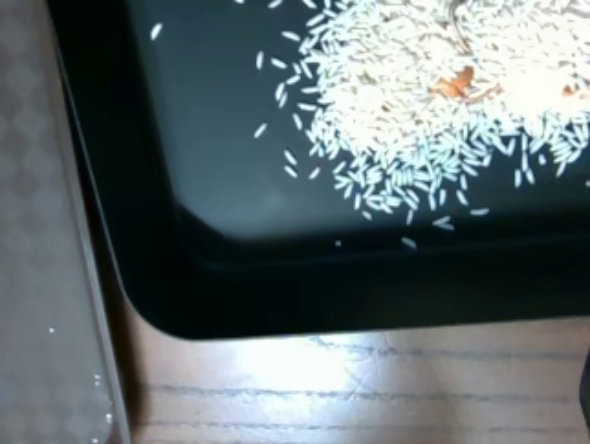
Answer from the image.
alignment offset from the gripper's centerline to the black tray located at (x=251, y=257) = left by 0.01 m, then down by 0.06 m
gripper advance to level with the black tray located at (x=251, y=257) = 0.14 m
